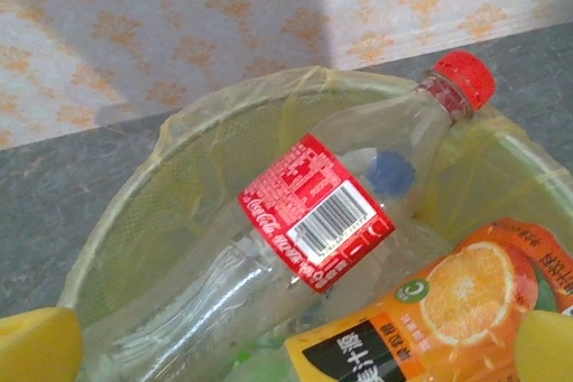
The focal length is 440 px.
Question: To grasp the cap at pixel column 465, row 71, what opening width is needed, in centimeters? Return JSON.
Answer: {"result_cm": 1.6}

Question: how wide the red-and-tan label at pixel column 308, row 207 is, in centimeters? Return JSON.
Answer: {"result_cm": 5.6}

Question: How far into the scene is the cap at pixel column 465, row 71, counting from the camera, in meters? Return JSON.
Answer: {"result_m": 0.199}

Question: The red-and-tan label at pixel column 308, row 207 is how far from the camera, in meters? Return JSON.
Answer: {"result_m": 0.181}

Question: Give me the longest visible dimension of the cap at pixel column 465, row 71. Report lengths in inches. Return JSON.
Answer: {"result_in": 1.1}

